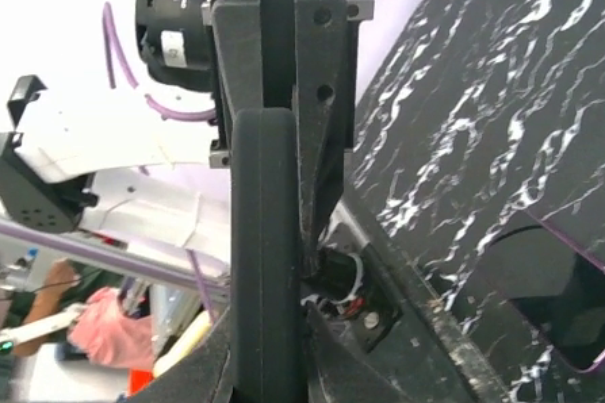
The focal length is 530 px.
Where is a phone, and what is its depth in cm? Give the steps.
Location: (581, 307)
Edge pixels: (532, 325), (588, 255)
Apparent size = √((588 − 532)² + (325 − 255)²) = 90 px
Physical size ≈ 7.0 cm
Depth = focal length × physical size ÷ apparent size = 530 × 7.0 ÷ 90 = 41.2 cm
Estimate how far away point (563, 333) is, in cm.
41.0
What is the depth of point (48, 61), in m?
0.736
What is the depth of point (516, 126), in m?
0.522
